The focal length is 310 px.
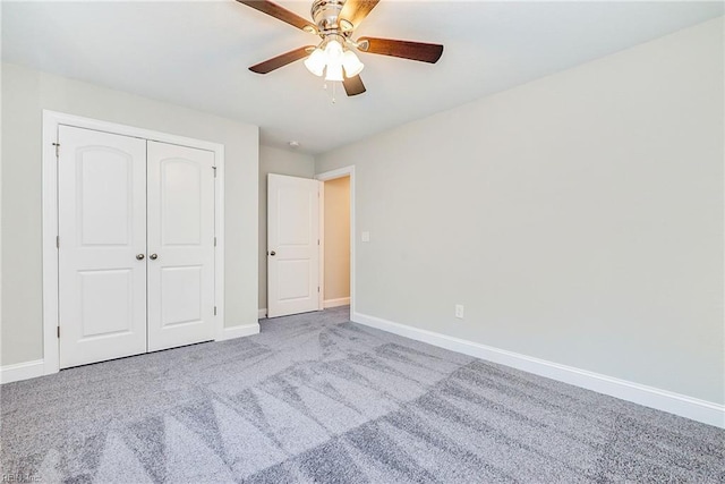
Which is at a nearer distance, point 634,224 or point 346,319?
point 634,224

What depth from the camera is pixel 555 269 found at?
242cm

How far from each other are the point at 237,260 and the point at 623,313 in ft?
11.5

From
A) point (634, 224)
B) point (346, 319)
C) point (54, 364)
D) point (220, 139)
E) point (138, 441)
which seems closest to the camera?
point (138, 441)

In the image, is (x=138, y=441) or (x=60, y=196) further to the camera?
(x=60, y=196)

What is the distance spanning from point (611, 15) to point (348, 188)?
388 centimetres

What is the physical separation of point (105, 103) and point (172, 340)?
7.41ft

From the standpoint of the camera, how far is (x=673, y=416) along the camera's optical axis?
1900mm

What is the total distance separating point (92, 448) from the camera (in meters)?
1.58

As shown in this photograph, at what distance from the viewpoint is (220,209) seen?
332 centimetres

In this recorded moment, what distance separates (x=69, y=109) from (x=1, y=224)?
1.04 meters

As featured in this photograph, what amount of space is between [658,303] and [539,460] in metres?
1.34

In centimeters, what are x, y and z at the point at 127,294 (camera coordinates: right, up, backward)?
(-216, -48, -281)

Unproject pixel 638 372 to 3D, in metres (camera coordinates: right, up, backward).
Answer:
(1.85, -0.88, -2.06)

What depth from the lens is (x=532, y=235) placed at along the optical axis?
2.53 m

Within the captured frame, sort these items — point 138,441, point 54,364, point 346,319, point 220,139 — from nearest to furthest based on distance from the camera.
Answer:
point 138,441 < point 54,364 < point 220,139 < point 346,319

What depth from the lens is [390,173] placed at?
369 centimetres

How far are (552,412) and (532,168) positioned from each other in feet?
5.88

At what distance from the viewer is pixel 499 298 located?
273cm

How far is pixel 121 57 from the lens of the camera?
2.22 meters

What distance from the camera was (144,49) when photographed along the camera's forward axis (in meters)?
2.13

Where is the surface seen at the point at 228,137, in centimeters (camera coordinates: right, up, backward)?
(-148, 115, -338)

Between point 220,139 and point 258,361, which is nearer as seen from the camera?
point 258,361
